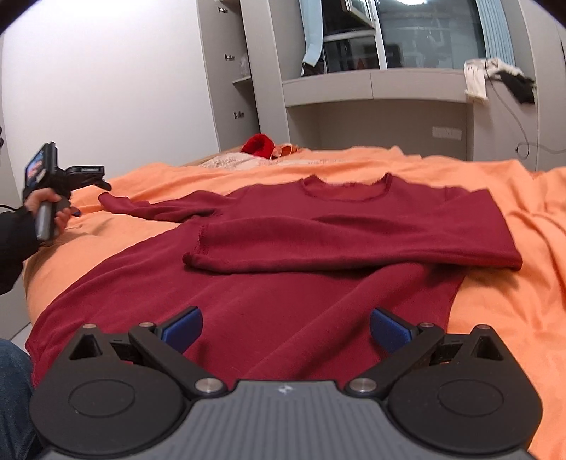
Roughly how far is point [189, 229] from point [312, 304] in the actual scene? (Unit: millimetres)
247 mm or so.
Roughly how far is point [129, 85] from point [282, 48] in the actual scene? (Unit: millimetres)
1198 mm or so.
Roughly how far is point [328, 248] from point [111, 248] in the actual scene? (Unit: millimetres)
322 mm or so.
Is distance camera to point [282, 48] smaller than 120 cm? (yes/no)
No
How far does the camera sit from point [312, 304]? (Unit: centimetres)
Somewhere near 19.5 cm.
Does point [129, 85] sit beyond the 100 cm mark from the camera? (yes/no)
Yes
